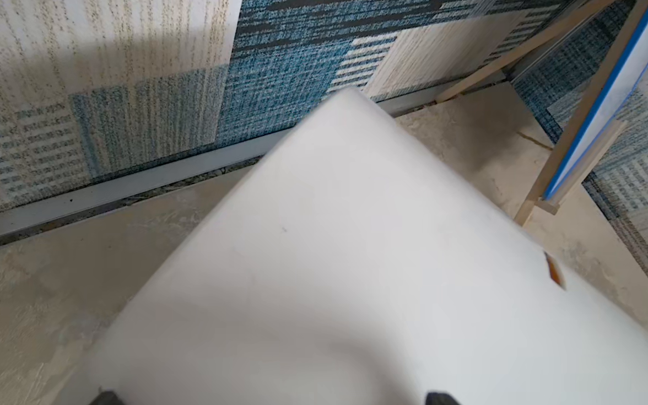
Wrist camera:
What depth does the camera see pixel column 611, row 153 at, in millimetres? 641 mm
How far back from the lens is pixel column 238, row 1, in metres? 0.260 m
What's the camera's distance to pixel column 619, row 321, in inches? 6.3 in
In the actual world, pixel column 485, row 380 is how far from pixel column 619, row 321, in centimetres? 8.1 cm
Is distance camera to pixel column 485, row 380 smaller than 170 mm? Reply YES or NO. YES
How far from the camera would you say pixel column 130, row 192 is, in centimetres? 34.3 cm
